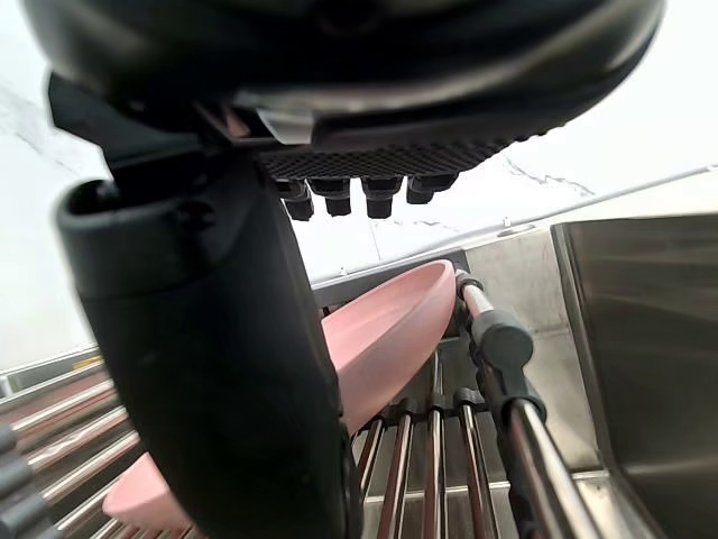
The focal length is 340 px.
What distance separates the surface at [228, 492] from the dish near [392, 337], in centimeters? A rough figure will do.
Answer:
Approx. 6 centimeters
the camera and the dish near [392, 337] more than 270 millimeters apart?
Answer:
No
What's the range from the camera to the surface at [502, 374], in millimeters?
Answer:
Approx. 82 millimeters
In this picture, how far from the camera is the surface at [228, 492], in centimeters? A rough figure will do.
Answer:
Approx. 6 centimeters
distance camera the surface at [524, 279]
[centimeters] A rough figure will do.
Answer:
Approx. 24 centimeters
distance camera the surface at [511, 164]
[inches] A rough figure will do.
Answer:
Approx. 15 inches
